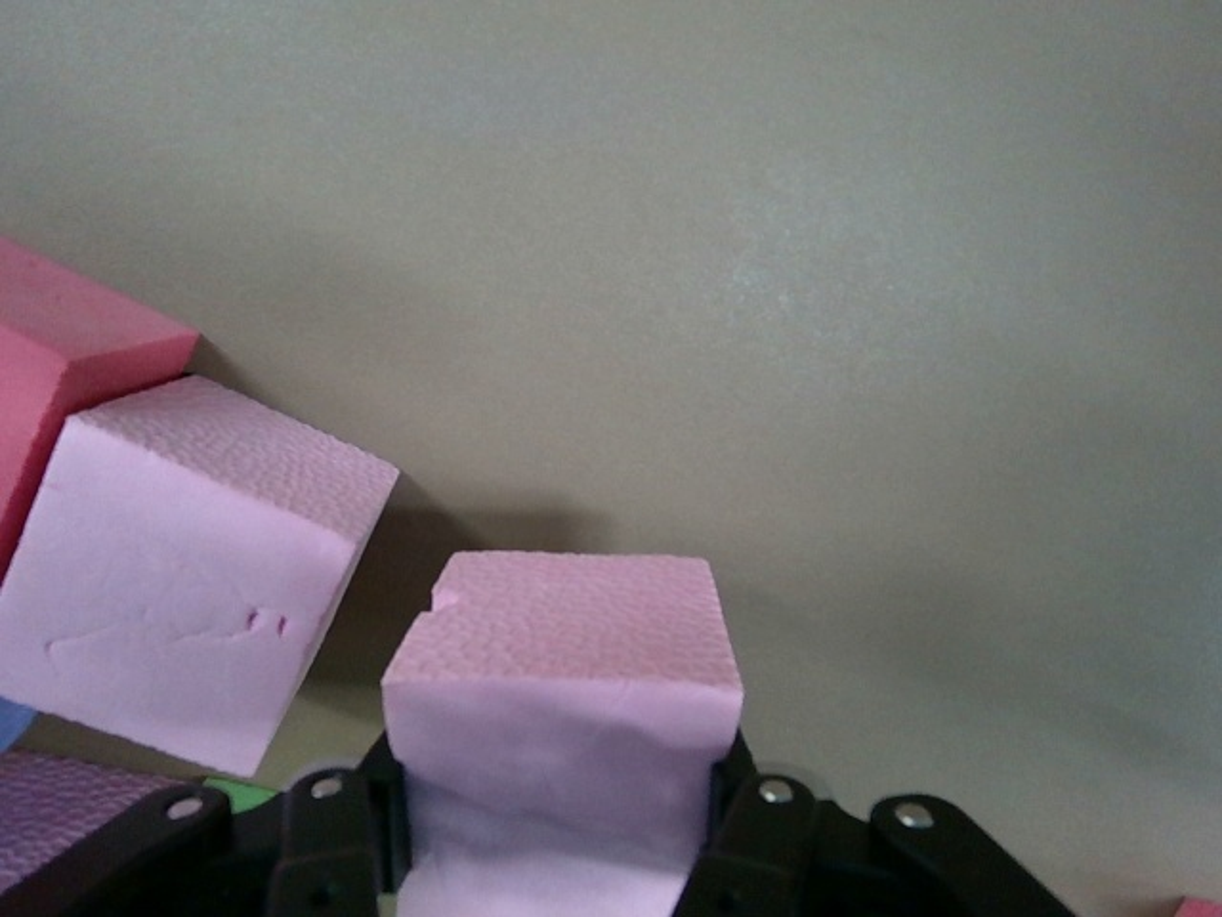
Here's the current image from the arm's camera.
Does the pink foam cube seen at column 566, row 688 measure less than 14 cm in width?
[A] Yes
[B] No
A
Using the pink foam cube seen at column 566, row 688 as the anchor, which vertical direction in the image is the pink block seen at column 193, row 543? Pick up or down.
[A] up
[B] down
A
The pink block seen at column 193, row 543 stays where it is. Does the pink foam cube seen at column 566, row 688 need to be moved left or right to reach it?
[A] left
[B] right
A
